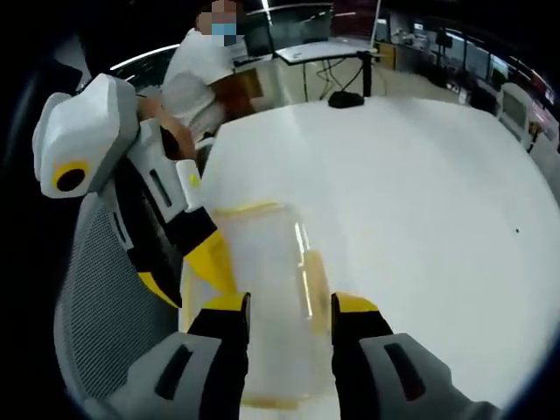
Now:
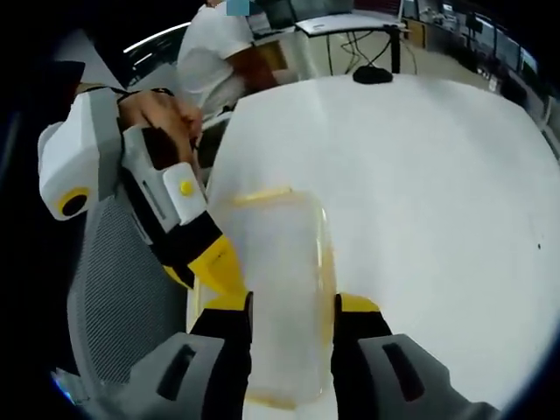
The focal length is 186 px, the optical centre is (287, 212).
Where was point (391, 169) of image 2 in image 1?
[365, 179]
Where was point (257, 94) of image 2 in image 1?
[239, 120]
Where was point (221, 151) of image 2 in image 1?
[207, 172]
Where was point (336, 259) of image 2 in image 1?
[321, 260]
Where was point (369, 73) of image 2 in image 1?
[343, 97]
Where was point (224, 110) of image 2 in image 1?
[205, 136]
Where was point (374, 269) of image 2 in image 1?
[358, 266]
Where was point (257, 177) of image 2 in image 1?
[241, 193]
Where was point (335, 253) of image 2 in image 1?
[320, 255]
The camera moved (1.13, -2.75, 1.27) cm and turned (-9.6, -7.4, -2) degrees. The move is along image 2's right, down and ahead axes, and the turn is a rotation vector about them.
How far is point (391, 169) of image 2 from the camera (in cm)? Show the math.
In image 1: (365, 179)
Lens distortion: too large to triangulate
Depth by eye ≈ 21.4 cm
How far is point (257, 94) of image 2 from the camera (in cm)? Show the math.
In image 1: (239, 120)
Lens distortion: too large to triangulate
Depth by eye ≈ 41.8 cm
